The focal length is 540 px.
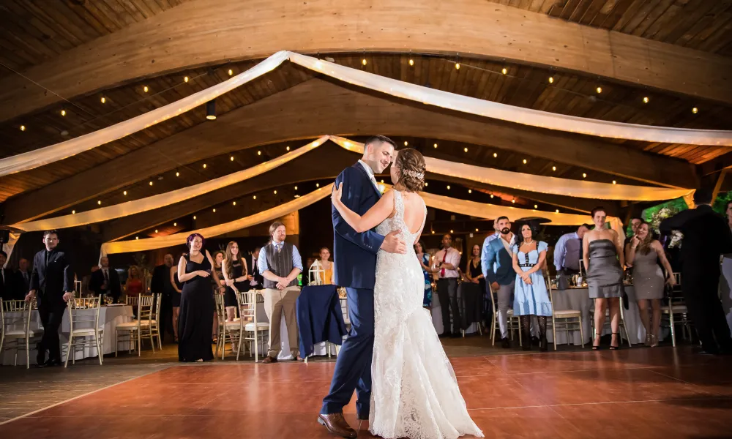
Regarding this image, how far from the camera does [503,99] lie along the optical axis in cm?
905

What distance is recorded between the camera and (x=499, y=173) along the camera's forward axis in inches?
355

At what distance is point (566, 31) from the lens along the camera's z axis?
6.50 metres

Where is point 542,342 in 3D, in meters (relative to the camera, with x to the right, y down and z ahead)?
(2.03, 1.42, 6.19)

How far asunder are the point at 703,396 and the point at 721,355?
2.20m

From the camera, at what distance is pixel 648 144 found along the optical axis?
9.66 metres

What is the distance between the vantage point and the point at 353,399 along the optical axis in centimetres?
362

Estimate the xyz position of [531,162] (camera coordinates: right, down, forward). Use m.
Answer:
(3.84, -1.31, 12.45)

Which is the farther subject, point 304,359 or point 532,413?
point 304,359

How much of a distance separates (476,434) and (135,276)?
961cm

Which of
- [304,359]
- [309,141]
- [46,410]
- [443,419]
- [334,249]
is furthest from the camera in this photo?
[309,141]

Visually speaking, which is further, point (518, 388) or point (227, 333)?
point (227, 333)

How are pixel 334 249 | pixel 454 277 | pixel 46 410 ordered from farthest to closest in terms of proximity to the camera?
pixel 454 277 > pixel 46 410 > pixel 334 249

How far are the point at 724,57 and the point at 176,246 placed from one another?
15.6 metres

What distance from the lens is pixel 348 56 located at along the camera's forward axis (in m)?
7.41

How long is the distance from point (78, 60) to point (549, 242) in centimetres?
1330

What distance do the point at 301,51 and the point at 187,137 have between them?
3.96 meters

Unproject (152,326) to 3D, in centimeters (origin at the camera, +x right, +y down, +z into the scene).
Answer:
(-380, 191, 957)

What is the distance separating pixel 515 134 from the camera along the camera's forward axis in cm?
961

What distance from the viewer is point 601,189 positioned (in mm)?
9273

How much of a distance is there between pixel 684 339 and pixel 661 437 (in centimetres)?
550

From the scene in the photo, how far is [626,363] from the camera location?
4.77 m
